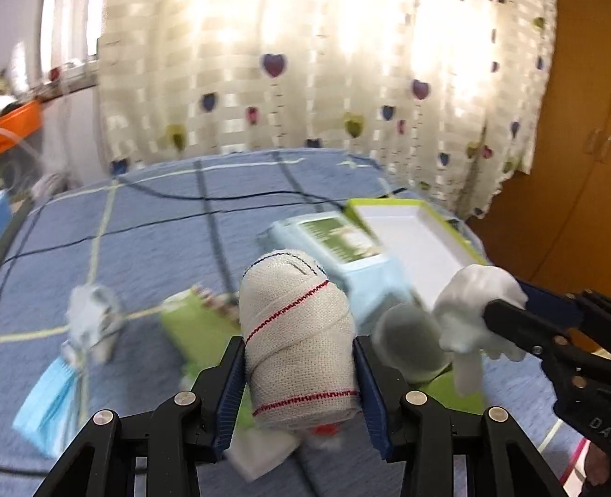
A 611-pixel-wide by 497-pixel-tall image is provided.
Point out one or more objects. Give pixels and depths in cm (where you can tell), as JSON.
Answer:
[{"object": "beige bandage roll", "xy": [299, 330], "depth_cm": 10.0}, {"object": "clear round lid", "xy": [408, 340]}, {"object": "grey sock", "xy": [89, 322], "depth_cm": 18.8}, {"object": "blue face mask", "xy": [51, 406]}]

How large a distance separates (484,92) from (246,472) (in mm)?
1077

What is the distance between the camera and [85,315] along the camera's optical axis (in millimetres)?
189

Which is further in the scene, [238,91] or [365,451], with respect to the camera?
[238,91]

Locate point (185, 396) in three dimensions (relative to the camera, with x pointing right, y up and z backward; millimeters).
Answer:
(-37, -46, -74)

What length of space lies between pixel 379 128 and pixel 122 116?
2.083ft

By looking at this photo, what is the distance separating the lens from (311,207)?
451 mm

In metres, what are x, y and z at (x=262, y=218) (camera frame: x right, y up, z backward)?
(-0.063, 0.044, -0.410)

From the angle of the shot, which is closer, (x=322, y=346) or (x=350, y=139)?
(x=322, y=346)

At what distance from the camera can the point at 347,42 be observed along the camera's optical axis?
56.8 centimetres

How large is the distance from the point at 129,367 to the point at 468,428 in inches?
10.18

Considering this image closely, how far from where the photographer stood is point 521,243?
86.4 cm

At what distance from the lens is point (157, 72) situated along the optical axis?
17.37 inches

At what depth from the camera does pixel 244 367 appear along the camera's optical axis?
10.3 cm

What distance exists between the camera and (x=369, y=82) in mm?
637

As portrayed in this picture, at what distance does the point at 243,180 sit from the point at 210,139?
0.181m

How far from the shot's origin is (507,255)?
0.932 m

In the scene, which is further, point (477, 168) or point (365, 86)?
point (477, 168)
